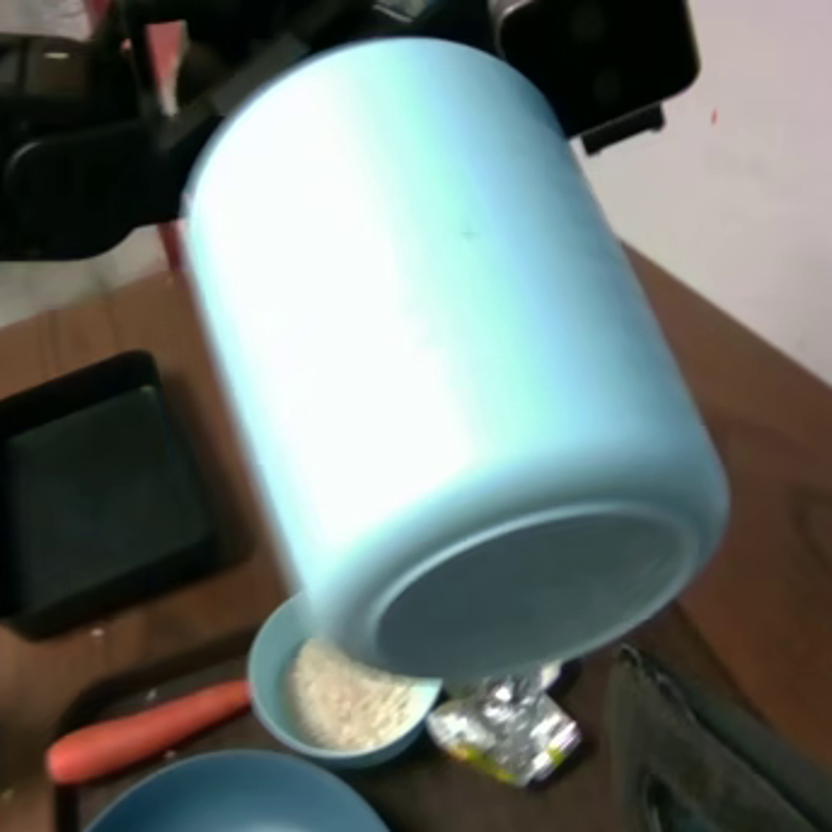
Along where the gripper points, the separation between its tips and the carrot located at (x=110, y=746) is 29.5 cm.
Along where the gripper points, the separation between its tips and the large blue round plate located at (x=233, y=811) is 24.5 cm.
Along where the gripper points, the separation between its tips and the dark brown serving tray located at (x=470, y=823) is 23.9 cm.
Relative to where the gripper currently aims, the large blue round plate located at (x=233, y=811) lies 4.3 cm to the left and 31.3 cm down.
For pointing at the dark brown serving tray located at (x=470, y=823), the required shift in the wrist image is down.
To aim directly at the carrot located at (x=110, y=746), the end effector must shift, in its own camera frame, down.
